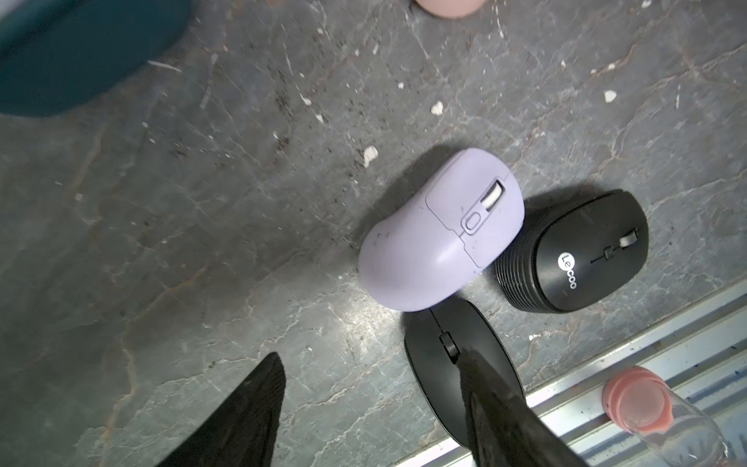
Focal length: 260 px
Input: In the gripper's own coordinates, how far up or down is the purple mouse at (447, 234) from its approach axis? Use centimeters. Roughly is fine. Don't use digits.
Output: up by two centimetres
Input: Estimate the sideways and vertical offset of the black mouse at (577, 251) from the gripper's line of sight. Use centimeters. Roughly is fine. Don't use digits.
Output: right by twelve centimetres, up by one centimetre
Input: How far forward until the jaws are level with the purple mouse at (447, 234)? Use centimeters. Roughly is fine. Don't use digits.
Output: six centimetres
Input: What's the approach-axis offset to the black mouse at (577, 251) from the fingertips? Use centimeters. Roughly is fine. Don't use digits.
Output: six centimetres
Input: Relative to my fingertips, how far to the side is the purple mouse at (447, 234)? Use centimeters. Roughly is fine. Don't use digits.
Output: right by four centimetres
